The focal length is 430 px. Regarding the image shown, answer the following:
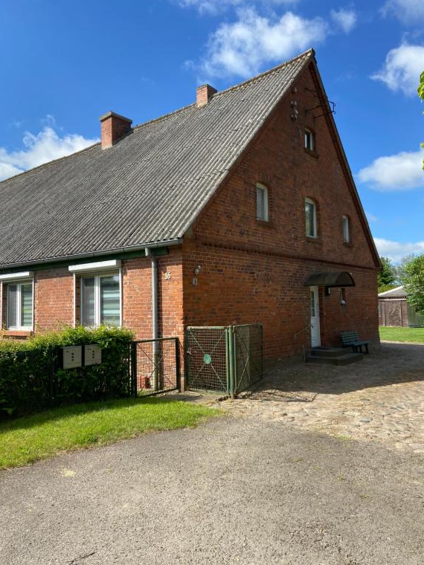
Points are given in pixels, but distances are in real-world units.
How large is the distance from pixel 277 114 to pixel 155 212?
556 centimetres

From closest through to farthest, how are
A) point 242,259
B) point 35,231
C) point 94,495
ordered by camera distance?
point 94,495
point 242,259
point 35,231

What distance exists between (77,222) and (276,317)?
630cm

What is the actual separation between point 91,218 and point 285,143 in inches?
248

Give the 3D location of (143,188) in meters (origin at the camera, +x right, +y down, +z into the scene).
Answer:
(-1.89, -2.62, 12.00)

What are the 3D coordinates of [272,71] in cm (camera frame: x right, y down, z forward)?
(212, -737, 1508)

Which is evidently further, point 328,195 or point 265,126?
point 328,195

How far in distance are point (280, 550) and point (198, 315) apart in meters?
6.40

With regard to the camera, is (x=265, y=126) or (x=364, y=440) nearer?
(x=364, y=440)

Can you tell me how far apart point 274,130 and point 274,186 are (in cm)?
175

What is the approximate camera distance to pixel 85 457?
5235 mm

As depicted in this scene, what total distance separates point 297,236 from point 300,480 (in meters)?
9.78

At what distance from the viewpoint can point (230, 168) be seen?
10.4m

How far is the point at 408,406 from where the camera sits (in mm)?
7793

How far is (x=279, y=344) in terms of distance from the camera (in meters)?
12.2

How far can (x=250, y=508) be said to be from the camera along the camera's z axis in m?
3.91

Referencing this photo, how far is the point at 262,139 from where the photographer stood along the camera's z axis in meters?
12.2

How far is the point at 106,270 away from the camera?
35.2ft

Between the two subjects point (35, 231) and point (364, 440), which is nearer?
point (364, 440)

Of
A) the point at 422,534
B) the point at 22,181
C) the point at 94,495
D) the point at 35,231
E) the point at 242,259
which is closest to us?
the point at 422,534

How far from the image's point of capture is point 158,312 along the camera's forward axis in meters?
9.48

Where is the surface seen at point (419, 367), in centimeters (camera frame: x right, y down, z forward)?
(615, 253, 1279)

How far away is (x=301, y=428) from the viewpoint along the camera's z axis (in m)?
6.40
